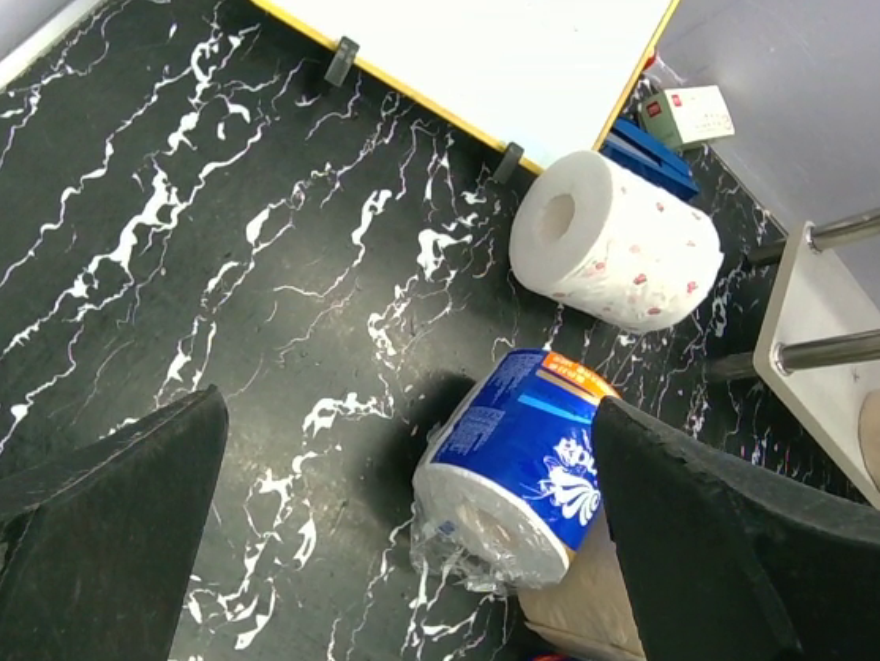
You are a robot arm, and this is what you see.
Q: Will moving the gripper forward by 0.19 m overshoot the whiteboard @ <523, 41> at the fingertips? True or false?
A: false
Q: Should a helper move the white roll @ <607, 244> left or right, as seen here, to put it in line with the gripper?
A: left
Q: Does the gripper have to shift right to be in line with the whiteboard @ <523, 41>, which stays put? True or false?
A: true
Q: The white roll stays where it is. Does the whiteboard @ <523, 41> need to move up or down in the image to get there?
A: down
